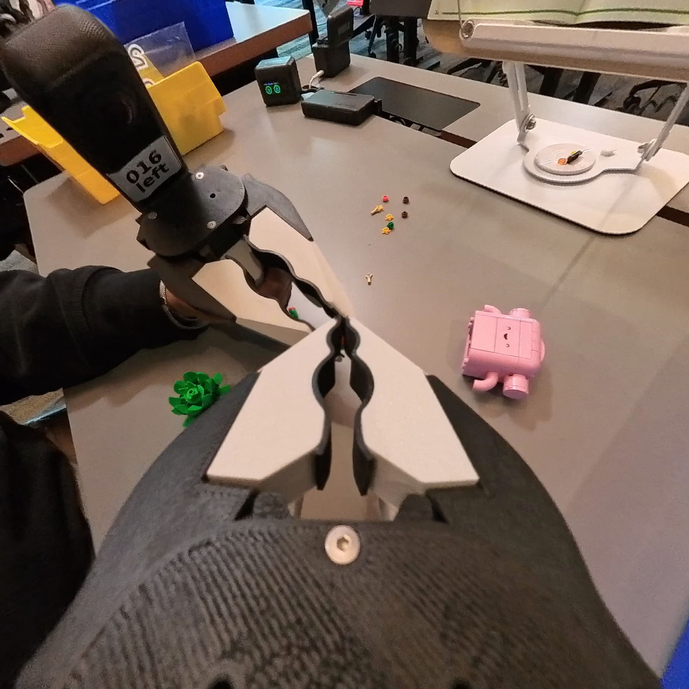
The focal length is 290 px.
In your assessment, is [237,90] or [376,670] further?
[237,90]

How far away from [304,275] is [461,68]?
2.794 meters

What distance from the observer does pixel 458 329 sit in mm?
264

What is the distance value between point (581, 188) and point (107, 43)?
0.422 metres

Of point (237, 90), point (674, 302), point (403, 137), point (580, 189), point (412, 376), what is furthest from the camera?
point (237, 90)

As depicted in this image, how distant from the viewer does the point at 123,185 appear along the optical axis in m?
0.165

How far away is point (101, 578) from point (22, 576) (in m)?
0.253

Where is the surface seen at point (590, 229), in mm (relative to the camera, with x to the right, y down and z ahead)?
(255, -119, 300)

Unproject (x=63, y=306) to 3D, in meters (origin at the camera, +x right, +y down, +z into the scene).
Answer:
(-0.267, -0.036, 0.274)

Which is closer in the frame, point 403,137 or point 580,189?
point 580,189

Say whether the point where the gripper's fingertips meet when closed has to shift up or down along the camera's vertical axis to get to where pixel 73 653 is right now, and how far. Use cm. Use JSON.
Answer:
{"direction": "down", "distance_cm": 5.9}

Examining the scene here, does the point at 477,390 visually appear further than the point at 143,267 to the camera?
No

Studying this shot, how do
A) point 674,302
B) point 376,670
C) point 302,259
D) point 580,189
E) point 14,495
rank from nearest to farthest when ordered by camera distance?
point 376,670 < point 302,259 < point 14,495 < point 674,302 < point 580,189

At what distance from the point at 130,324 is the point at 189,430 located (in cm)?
27.6

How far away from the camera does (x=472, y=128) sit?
0.433 m

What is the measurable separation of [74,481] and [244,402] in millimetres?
296

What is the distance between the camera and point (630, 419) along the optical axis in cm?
20.6

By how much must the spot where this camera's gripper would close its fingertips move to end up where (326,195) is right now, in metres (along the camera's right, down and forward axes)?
(-0.025, -0.196, 0.254)

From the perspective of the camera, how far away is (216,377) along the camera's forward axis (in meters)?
0.253

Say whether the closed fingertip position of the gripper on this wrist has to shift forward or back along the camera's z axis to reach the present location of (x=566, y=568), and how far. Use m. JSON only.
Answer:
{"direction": "back", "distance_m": 0.102}

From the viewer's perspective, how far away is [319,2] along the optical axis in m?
2.581

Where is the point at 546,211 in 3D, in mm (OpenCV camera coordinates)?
(223, -147, 319)

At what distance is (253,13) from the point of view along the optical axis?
0.780m

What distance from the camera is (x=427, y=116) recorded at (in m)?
0.473

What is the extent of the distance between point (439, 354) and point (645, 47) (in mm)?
246

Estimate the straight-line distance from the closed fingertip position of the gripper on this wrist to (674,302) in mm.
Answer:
295

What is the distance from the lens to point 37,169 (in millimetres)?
603
